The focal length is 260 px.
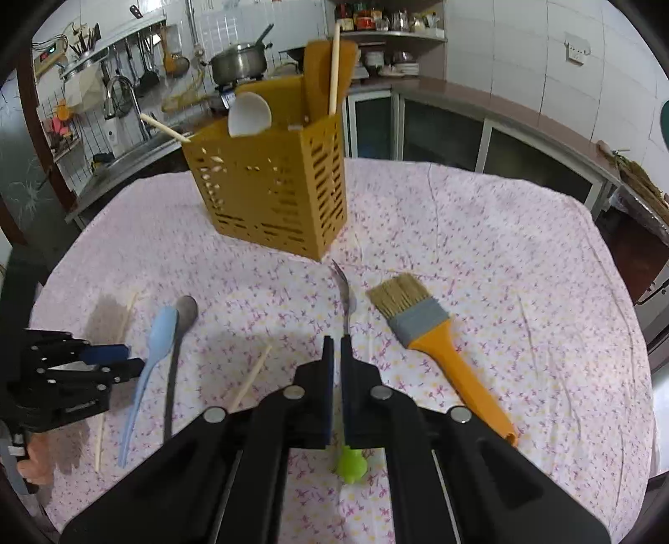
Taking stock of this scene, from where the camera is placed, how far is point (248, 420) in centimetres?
6.7

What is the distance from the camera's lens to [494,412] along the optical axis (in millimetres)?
135

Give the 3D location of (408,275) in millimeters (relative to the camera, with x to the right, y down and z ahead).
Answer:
(64, 1, 220)

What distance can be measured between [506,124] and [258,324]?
1.027 metres

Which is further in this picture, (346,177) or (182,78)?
(182,78)

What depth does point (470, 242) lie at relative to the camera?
250 millimetres

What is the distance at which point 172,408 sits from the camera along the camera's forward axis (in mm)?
161

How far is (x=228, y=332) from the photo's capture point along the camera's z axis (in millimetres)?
210

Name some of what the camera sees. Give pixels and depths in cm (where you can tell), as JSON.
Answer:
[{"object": "wall rail", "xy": [115, 43]}, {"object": "back shelf", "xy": [406, 34]}, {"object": "yellow utensil caddy", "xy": [271, 197], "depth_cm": 21.7}]

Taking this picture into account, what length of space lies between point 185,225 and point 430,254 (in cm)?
32.1

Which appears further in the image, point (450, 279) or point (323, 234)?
point (323, 234)

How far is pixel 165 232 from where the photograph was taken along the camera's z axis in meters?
0.316

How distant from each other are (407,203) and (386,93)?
3.583 feet

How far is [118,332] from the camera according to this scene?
212 mm

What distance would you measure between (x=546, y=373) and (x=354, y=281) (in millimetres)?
194

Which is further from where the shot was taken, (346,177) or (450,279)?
(346,177)

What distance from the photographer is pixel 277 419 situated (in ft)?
0.208

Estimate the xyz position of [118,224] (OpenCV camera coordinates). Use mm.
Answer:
(-421, -97, 363)
